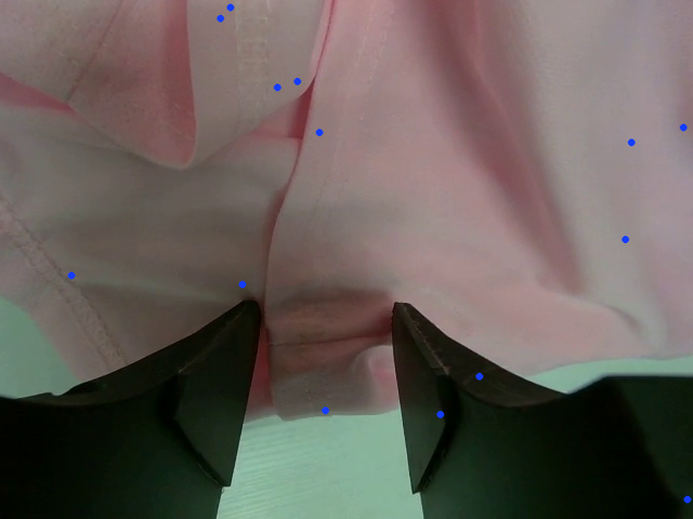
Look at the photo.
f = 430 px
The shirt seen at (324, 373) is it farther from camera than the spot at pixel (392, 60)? yes
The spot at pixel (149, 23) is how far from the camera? roughly 9.5 centimetres
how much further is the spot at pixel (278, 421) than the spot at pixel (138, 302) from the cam roughly 5.0 centimetres
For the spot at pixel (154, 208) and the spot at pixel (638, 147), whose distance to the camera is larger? the spot at pixel (638, 147)
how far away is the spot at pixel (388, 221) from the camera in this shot roughly 13.9 centimetres
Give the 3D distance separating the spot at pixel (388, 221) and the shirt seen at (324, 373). roughly 6.1 centimetres
